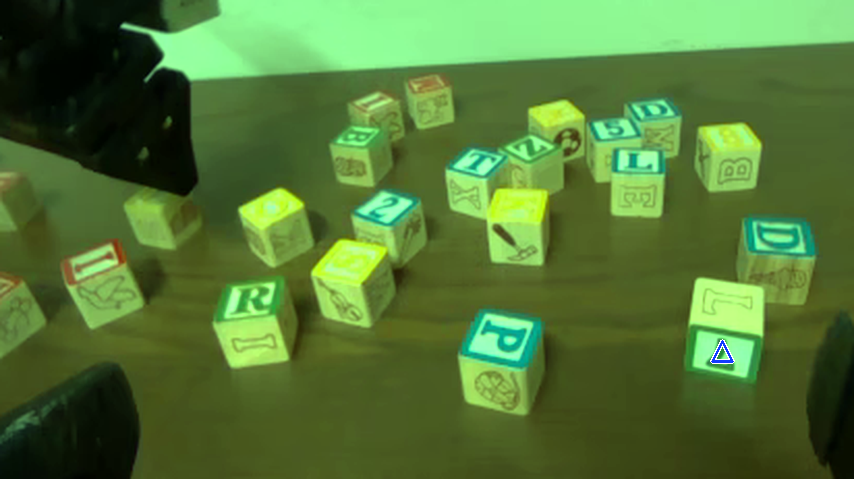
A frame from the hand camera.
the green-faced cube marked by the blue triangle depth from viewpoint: 289 millimetres
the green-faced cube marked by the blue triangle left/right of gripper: right
